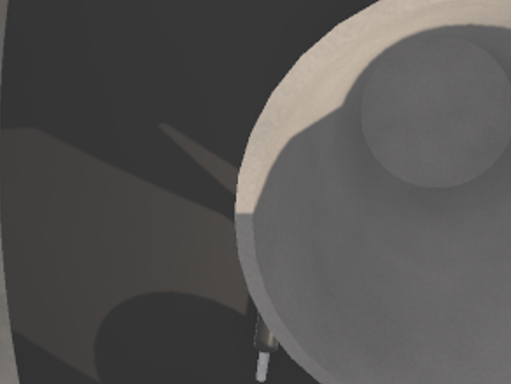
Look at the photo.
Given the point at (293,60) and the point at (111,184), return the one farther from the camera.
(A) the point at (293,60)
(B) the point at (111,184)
B
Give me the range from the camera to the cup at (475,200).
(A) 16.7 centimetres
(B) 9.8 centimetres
A
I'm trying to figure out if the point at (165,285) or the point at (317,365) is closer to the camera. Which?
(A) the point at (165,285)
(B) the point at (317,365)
B
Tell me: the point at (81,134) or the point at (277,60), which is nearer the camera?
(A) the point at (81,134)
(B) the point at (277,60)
B
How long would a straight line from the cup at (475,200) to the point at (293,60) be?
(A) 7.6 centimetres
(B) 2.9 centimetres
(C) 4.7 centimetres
A
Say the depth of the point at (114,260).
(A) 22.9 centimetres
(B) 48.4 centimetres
A
